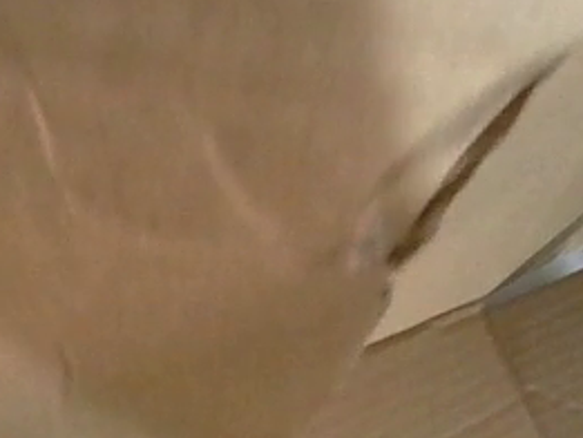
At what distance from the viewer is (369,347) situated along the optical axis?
208 mm

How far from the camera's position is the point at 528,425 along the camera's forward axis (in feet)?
0.750

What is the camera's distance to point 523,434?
0.227m

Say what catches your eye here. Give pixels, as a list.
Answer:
- large panel (7, 166)

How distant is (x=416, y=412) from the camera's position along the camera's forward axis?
209 millimetres
